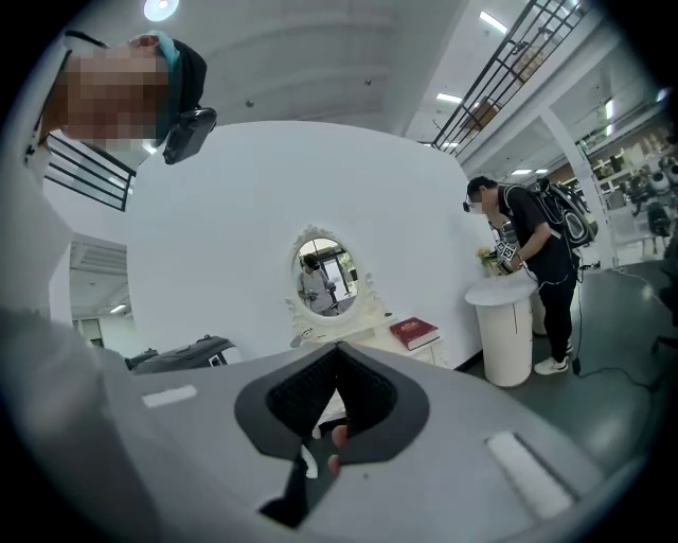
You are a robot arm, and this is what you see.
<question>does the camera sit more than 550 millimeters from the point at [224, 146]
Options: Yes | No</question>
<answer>Yes</answer>
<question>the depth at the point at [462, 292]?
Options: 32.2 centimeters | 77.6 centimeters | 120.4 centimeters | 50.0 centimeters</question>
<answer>120.4 centimeters</answer>
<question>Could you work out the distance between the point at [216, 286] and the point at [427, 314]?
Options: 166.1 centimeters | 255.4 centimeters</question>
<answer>166.1 centimeters</answer>
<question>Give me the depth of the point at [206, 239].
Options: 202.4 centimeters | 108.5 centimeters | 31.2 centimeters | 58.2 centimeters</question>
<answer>108.5 centimeters</answer>
